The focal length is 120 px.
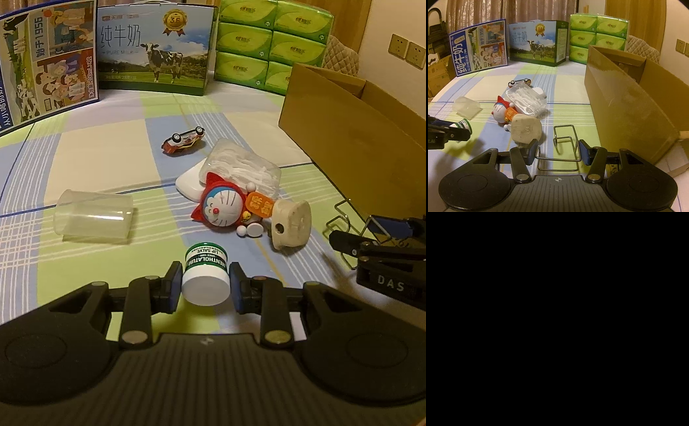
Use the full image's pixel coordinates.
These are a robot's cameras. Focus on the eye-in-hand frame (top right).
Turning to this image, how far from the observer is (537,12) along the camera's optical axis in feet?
3.314

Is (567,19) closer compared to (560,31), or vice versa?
(560,31)

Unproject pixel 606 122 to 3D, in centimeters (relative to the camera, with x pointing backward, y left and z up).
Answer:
(-17.8, -7.4, -1.5)

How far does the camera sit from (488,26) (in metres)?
0.347

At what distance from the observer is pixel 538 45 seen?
0.452m

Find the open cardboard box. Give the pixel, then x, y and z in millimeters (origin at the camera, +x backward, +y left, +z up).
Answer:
(623,101), at (-122, -74, 13)

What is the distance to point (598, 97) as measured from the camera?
223 mm

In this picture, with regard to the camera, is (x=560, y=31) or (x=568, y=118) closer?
(x=568, y=118)

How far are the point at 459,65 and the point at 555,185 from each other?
624 mm

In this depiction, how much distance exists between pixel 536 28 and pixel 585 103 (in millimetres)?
373

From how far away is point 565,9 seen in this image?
1035 millimetres

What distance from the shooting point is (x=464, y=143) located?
181mm

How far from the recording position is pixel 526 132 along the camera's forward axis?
0.183m

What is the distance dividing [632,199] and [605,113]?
0.511 ft

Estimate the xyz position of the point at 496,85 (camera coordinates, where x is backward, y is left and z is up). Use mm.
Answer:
(-355, 198, 88)

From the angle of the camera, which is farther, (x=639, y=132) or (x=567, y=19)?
(x=567, y=19)

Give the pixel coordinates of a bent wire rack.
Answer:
(563,127)

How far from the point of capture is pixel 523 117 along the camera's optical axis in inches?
7.21

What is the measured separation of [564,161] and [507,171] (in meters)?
0.087
